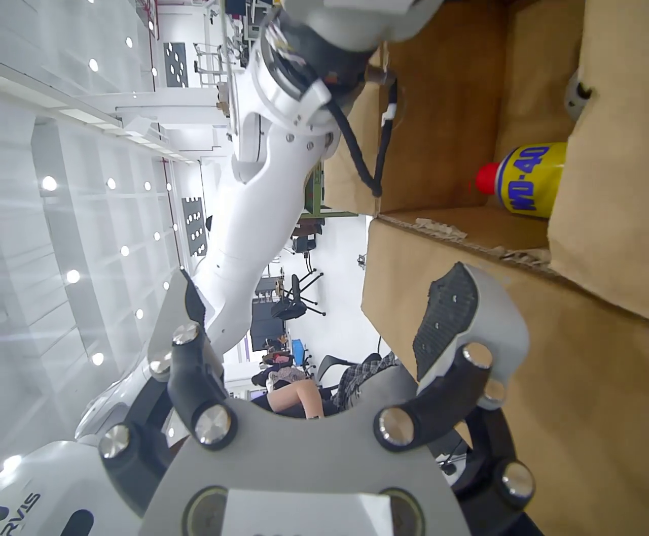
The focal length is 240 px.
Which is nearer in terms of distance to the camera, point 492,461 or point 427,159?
point 492,461

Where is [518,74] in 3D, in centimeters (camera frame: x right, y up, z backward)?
(21.4, 19.7, -23.0)

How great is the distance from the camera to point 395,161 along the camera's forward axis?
0.27 m

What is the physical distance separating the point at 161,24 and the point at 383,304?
763.2cm

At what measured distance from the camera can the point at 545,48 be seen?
199 millimetres

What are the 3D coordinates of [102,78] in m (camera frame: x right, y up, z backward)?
(-3.982, 3.377, -4.057)

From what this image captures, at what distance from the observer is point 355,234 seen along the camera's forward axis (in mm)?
2201

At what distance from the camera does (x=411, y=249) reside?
201 millimetres

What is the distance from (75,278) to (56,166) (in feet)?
6.18

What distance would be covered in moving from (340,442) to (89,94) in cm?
630.9

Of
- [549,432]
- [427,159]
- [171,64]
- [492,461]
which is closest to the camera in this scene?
[492,461]

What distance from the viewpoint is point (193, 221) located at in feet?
20.84

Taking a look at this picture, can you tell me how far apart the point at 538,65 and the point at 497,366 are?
1.020ft

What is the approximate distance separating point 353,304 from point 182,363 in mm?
2330

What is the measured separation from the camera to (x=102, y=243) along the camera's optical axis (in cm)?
444.2

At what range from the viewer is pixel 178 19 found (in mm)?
4685

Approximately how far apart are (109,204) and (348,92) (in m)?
6.18

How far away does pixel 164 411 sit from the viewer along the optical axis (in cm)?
7.2

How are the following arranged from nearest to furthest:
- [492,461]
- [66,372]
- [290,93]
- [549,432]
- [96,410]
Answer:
[492,461]
[549,432]
[290,93]
[96,410]
[66,372]

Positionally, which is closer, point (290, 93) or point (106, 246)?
point (290, 93)

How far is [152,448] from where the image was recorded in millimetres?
63

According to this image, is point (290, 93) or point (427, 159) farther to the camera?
point (427, 159)

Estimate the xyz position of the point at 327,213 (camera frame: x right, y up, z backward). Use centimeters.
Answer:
(6.7, 33.6, -177.0)
